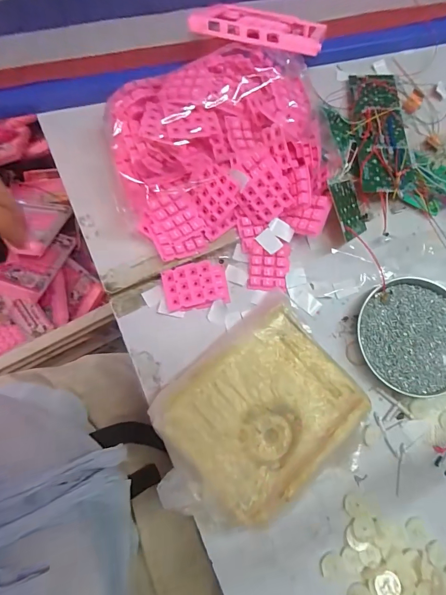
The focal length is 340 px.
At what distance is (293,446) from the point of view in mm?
338

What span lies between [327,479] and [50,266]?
655 mm

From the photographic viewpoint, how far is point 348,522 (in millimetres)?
327

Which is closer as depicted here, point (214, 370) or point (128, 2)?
point (214, 370)

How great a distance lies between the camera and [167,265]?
1.392 feet

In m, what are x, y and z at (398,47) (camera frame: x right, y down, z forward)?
(0.284, -0.395, 0.507)

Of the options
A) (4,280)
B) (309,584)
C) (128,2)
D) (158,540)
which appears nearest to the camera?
(309,584)

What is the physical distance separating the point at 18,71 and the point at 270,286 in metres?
0.46

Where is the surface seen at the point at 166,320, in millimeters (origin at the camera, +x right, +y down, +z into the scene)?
(-59, 29, 419)

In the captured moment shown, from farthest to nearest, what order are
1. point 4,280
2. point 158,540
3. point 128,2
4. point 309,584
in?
1. point 4,280
2. point 128,2
3. point 158,540
4. point 309,584

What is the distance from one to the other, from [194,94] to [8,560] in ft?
1.41

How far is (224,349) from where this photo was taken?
0.37 meters

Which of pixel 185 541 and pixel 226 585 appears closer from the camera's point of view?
pixel 226 585

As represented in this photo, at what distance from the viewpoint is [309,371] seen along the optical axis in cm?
35.6

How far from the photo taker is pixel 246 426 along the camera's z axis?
13.85 inches

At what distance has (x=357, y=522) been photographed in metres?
0.32

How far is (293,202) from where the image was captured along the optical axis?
0.40 metres

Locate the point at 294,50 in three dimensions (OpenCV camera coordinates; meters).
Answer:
(0.095, -0.305, 0.418)

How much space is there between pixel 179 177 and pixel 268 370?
0.26 metres

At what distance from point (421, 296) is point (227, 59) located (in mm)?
371

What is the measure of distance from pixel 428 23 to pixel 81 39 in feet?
1.71

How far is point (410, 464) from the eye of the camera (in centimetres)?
33.5

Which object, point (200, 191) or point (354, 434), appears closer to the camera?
point (354, 434)
